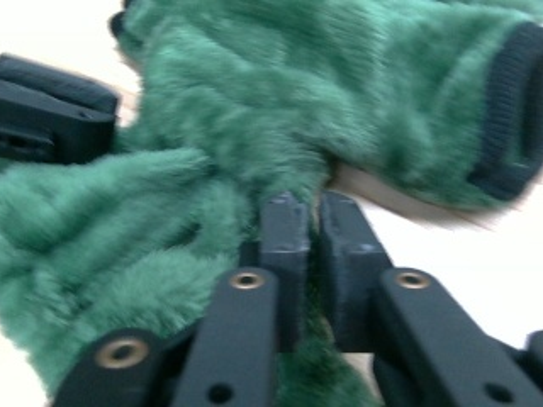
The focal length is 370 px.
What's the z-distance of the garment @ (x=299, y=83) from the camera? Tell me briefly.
Around 9.5 cm.

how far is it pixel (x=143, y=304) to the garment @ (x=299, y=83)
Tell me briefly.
approx 6.7 cm

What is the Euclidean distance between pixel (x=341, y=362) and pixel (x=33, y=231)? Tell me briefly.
Somewhere around 8.1 cm.

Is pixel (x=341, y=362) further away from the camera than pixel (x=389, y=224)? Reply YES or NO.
NO.

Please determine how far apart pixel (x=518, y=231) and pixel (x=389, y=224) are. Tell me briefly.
I get 3.8 cm.

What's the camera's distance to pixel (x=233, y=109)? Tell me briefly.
Looks like 10.0 cm.

